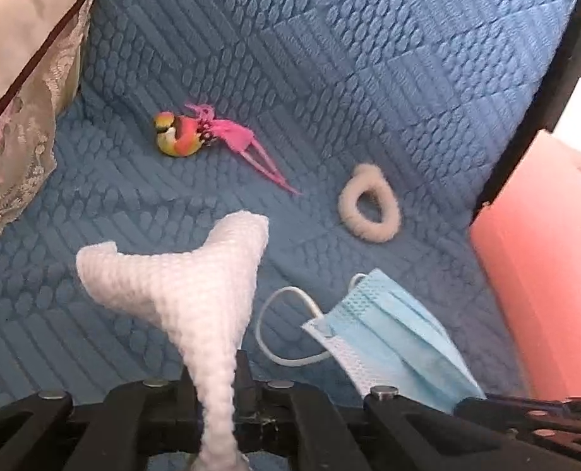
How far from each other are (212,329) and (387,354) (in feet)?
0.36

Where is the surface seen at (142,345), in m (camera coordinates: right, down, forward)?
(-0.070, 0.053, 0.214)

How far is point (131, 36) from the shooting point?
12.16 inches

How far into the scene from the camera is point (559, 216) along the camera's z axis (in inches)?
12.39

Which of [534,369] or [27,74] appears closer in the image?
[27,74]

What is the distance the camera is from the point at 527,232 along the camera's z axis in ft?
1.13

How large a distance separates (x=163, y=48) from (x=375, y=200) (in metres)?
0.21

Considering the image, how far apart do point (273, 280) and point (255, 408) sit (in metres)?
0.18

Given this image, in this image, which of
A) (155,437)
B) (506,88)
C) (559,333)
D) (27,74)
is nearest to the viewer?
(155,437)

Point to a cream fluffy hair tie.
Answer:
[369, 202]

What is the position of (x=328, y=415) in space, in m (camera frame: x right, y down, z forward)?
(0.008, 0.035, 0.089)

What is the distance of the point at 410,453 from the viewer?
7.1 centimetres

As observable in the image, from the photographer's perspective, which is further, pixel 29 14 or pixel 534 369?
pixel 534 369

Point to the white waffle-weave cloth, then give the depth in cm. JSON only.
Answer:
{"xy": [194, 284], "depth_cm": 13.8}

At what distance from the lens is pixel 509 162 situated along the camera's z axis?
0.39 m

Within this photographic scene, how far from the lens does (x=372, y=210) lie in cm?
37.6

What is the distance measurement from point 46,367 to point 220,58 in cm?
25.2

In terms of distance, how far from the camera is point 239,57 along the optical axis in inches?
13.31

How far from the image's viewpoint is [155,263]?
0.15m
